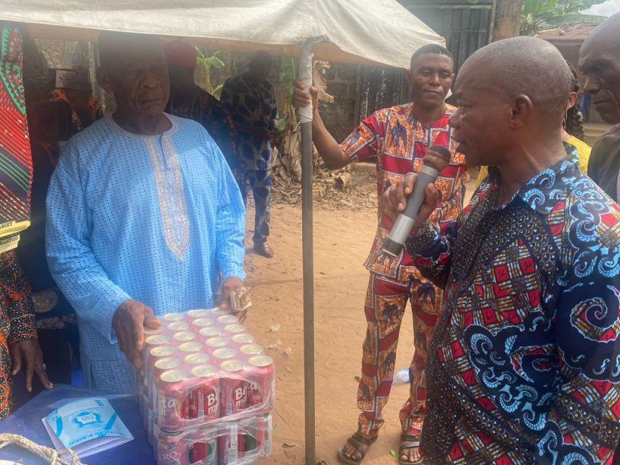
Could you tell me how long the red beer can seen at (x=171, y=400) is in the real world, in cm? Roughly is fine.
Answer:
12 centimetres
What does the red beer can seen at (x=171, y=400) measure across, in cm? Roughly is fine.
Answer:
6 centimetres
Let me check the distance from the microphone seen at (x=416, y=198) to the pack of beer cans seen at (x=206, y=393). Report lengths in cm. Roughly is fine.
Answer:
60 centimetres
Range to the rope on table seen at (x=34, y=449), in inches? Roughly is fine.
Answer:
57 inches
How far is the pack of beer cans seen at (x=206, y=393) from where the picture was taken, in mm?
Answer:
1399 millimetres
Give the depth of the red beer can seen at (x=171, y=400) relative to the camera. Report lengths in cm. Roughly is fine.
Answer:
137 centimetres
